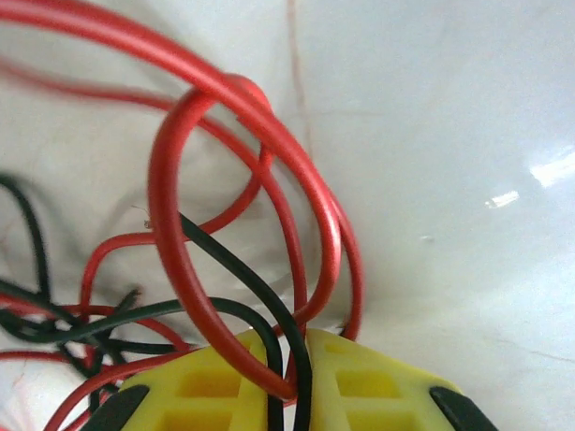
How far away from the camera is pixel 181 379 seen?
68 millimetres

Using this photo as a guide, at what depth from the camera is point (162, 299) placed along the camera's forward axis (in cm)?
11.3

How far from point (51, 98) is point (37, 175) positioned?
0.024 m

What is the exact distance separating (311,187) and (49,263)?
0.097m

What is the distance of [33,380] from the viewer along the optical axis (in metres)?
0.153

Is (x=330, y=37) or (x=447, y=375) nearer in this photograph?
(x=330, y=37)

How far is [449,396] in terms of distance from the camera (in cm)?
6.2

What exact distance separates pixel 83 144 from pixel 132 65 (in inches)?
1.03

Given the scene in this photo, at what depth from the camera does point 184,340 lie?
0.119 metres

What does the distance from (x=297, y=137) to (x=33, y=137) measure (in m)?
0.070

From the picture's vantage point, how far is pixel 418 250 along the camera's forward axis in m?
0.086

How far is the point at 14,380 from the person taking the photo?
0.517 feet

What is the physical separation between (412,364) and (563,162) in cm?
6.4

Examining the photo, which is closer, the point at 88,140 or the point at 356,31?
the point at 356,31

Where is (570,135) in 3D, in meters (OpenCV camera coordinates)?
(0.052, -0.015, 0.068)

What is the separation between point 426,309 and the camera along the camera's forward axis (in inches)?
3.66

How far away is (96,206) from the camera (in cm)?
10.1

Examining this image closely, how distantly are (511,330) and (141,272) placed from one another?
0.332 ft

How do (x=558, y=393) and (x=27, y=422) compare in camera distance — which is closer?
(x=558, y=393)

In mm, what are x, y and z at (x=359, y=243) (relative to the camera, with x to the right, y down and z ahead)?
(17, 7, 88)

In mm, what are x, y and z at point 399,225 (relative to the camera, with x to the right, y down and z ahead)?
(25, 2, 84)

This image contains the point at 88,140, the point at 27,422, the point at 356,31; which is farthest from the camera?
the point at 27,422

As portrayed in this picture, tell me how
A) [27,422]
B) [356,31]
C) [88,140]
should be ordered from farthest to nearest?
[27,422]
[88,140]
[356,31]
